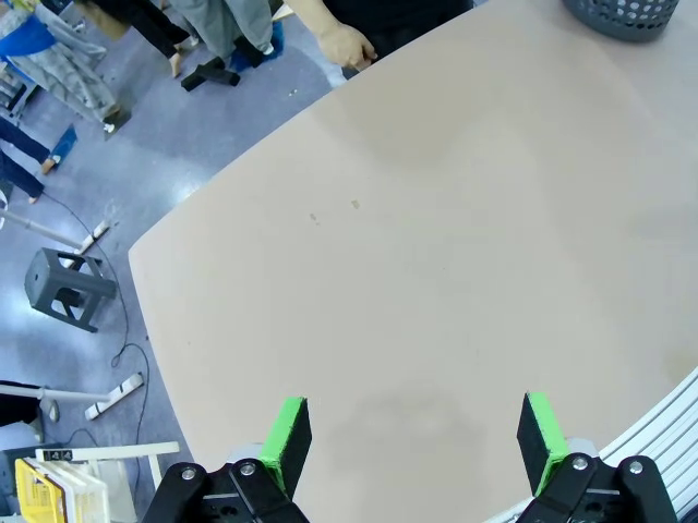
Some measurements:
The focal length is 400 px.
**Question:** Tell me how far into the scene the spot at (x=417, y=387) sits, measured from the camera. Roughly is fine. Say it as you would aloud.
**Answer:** Forty-one centimetres.

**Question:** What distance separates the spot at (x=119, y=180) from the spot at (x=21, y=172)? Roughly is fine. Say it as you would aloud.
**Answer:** One hundred nine centimetres.

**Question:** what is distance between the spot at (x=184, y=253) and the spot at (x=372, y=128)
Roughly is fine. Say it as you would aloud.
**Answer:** Thirty-three centimetres.

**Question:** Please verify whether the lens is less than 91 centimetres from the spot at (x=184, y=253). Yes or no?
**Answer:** Yes.

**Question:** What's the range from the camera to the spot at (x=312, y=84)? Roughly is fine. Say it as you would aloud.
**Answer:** One hundred seventy-two centimetres.

